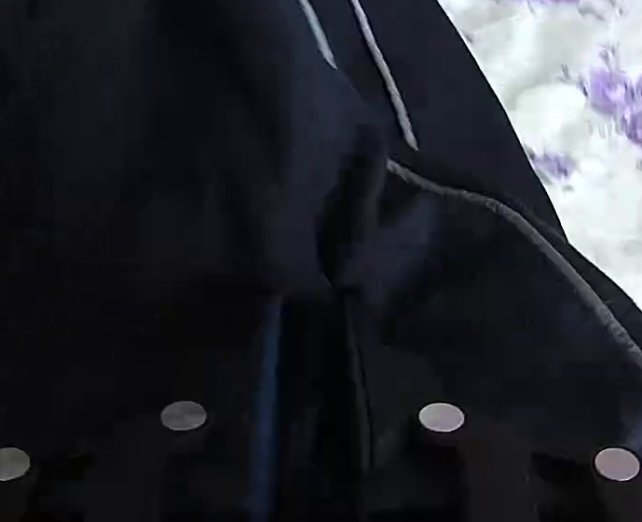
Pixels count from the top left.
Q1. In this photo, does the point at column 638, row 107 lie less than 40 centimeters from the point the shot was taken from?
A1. yes

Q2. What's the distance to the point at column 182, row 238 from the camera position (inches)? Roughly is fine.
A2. approx. 5 inches

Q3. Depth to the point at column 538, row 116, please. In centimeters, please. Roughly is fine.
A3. approx. 17 centimeters

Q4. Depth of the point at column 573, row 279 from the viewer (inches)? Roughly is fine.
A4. approx. 5 inches

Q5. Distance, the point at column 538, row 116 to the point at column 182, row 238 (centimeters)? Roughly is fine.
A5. approx. 12 centimeters

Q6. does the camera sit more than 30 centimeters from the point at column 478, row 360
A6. no

